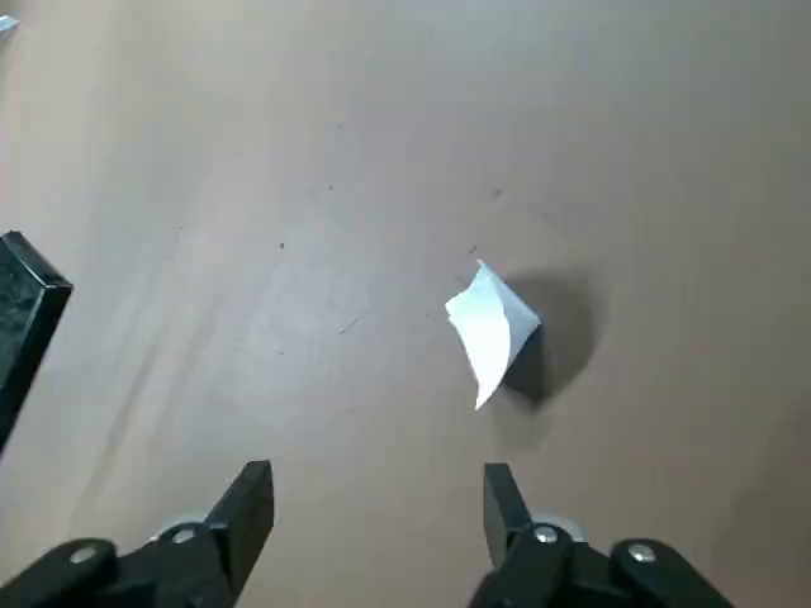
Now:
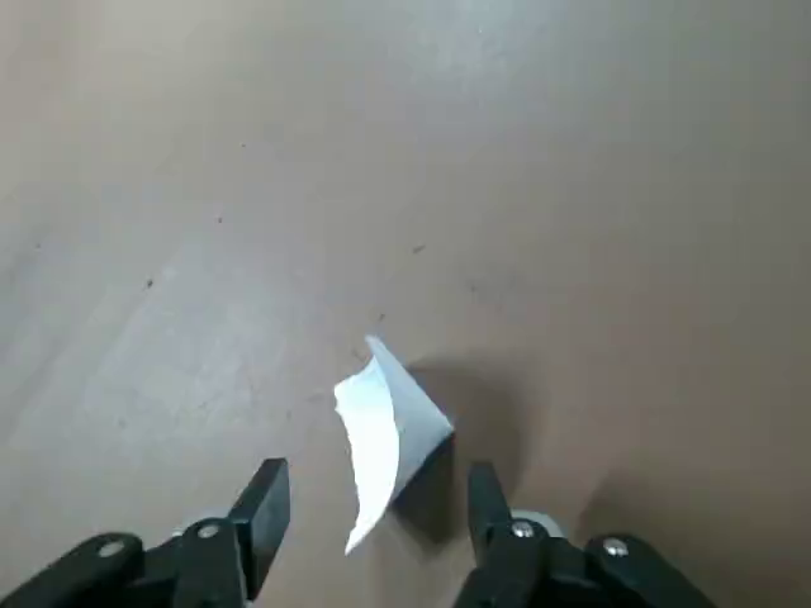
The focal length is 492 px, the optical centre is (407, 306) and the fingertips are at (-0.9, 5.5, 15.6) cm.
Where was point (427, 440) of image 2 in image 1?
[523, 330]
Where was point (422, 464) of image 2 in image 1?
[520, 348]
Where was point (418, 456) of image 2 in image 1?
[519, 343]
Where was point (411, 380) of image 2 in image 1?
[508, 289]
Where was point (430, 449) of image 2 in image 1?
[525, 336]
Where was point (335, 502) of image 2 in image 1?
[457, 384]
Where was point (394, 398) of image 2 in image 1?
[503, 302]
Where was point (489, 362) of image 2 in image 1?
[565, 271]
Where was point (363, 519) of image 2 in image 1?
[483, 389]
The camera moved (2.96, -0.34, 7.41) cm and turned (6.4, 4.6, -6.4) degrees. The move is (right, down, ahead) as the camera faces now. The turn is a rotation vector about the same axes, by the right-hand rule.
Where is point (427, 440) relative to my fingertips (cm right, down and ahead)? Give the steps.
In image 1: (523, 330)
Lens distortion: small
Without the rotation = (523, 330) rotated by (-6.4, -4.6, 6.4) degrees = (477, 395)
Parallax in x = 477 − 427 = 50 px
Pixels from centre = 477 − 407 = 70 px
Depth = (focal length × move right − pixels from centre × move ahead) / parallax = (492 × 2.96 − 70 × 7.41) / 50 = (1456.32 − 518.7) / 50 = 937.62 / 50 = 18.8 cm
Right of the camera = (x − centre x) × depth / focal length = (427 − 407) × 18.8 / 492 = 0.8 cm
Down from the camera = (y − centre y) × depth / focal length = (440 − 306) × 18.8 / 492 = 5.1 cm
Offset = (right, down, depth) − fingertips = (0.8, 5.1, 18.8) − (-0.9, 5.5, 15.6) = (1.7, -0.4, 3.2) cm
Between the fingers? no
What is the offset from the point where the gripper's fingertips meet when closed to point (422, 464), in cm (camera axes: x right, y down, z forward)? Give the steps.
In image 1: (520, 348)
Lens distortion: small
Without the rotation = (520, 348) rotated by (-6.4, -4.6, 6.4) degrees = (472, 413)
Parallax in y = 413 − 464 = -51 px
Pixels from centre = 413 − 306 = 107 px
Depth = (focal length × move down − pixels from centre × move ahead) / parallax = (492 × (-0.34) − 107 × 7.41) / (-51) = (-167.28 − 792.87) / (-51) = -960.15 / (-51) = 18.8 cm
Right of the camera = (x − centre x) × depth / focal length = (422 − 407) × 18.8 / 492 = 0.6 cm
Down from the camera = (y − centre y) × depth / focal length = (464 − 306) × 18.8 / 492 = 6.0 cm
Offset = (right, down, depth) − fingertips = (0.6, 6.0, 18.8) − (-0.9, 5.5, 15.6) = (1.5, 0.5, 3.2) cm
Between the fingers? no
